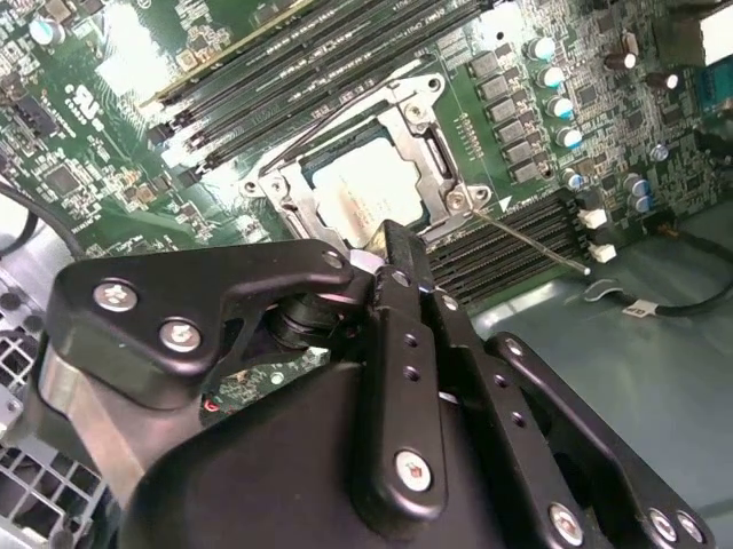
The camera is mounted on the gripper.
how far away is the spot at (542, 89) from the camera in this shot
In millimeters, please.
Around 200 millimeters.
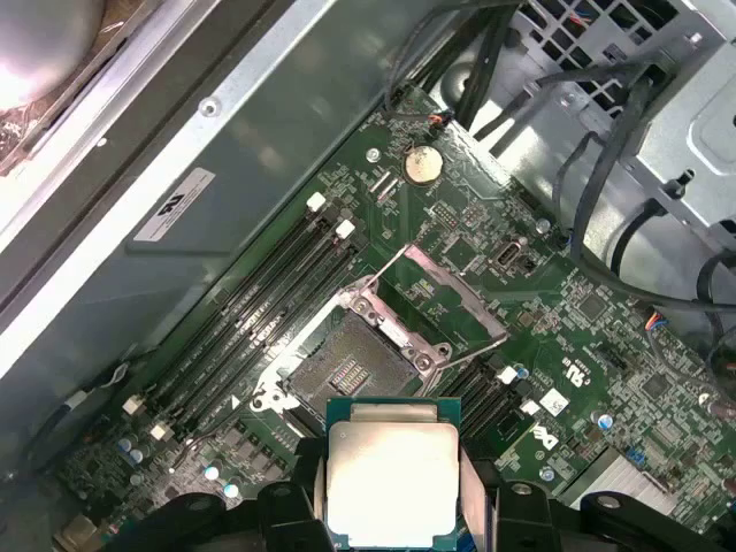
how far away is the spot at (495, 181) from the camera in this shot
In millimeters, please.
Around 252 millimeters.
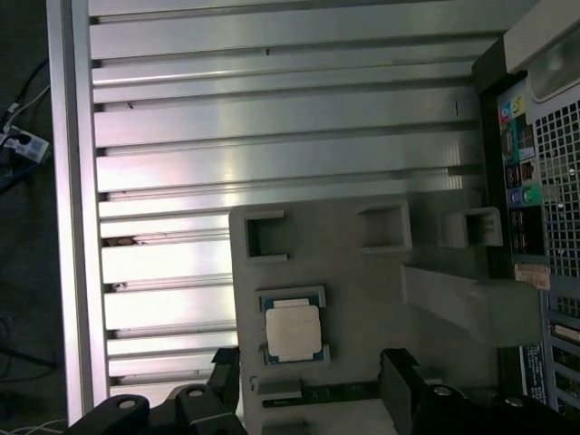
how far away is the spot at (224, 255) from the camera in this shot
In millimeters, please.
Around 308 millimeters.
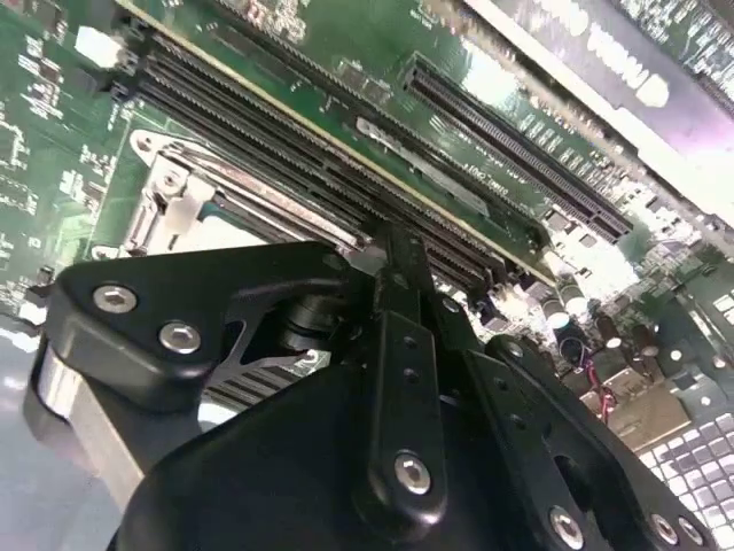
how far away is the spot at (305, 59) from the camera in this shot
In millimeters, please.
Around 133 millimeters.
